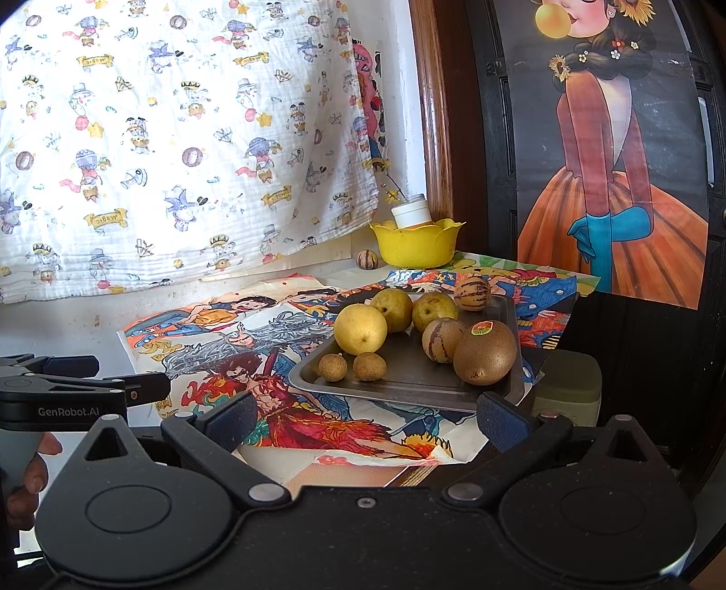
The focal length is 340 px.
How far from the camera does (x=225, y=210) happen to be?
50.9 cm

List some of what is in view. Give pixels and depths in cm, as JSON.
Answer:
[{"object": "yellow bowl", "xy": [415, 246], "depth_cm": 69.6}, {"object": "large yellow citrus", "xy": [360, 329], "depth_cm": 33.7}, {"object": "sticker", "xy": [482, 328], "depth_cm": 27.0}, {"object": "white jar", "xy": [410, 211], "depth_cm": 70.3}, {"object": "orange skirt", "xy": [647, 259], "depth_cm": 67.5}]

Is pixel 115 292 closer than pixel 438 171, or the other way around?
pixel 115 292

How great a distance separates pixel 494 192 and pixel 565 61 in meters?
0.49

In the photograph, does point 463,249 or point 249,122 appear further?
point 463,249

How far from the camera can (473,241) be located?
3.087 feet

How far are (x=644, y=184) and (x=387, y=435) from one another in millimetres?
924

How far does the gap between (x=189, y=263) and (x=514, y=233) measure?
2.868 feet

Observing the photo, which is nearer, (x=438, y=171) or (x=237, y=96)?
(x=237, y=96)

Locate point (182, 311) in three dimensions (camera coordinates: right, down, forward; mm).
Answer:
(-316, -3, 522)

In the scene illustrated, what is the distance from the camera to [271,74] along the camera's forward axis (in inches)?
19.89

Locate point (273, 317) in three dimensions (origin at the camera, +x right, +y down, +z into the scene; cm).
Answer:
(-13.3, 0.6, 47.1)

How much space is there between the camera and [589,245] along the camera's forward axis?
0.79 metres

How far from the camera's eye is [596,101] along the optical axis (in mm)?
628

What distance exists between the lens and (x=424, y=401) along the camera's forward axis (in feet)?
0.85

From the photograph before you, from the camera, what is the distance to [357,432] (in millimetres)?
235

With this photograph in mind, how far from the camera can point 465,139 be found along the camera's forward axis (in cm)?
83.2

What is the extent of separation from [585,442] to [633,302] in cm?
95.4
